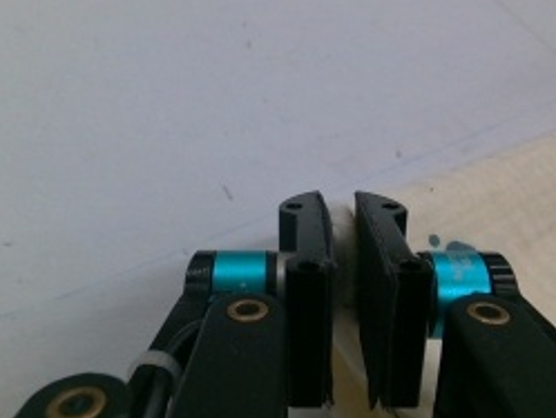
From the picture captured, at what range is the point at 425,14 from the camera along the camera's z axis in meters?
0.231

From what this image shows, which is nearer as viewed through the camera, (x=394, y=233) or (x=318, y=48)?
(x=394, y=233)

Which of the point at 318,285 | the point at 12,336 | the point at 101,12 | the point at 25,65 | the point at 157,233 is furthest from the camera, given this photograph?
the point at 101,12

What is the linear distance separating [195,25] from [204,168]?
0.070 metres

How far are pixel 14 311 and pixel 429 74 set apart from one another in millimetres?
175

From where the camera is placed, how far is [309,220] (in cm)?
9.3

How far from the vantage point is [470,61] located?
21.8cm

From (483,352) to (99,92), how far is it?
140mm

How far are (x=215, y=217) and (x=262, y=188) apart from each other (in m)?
0.019

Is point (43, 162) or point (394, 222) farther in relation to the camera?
point (43, 162)

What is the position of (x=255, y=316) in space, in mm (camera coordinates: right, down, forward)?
(-3, 15, 69)

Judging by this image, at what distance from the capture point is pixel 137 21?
7.15 inches

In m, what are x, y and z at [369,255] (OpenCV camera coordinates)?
(0.017, 0.009, 0.090)

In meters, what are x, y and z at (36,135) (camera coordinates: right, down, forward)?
(-0.071, -0.022, 0.144)

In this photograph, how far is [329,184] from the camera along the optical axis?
0.158m

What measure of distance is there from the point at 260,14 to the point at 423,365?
0.164 m

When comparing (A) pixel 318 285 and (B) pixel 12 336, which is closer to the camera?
(A) pixel 318 285

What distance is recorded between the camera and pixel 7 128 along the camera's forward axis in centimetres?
14.3

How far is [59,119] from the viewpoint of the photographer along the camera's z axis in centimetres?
14.9

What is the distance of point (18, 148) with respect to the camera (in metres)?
0.140

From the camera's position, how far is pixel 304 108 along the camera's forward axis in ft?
0.577

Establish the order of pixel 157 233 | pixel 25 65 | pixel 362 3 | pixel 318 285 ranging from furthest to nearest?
pixel 362 3, pixel 25 65, pixel 157 233, pixel 318 285
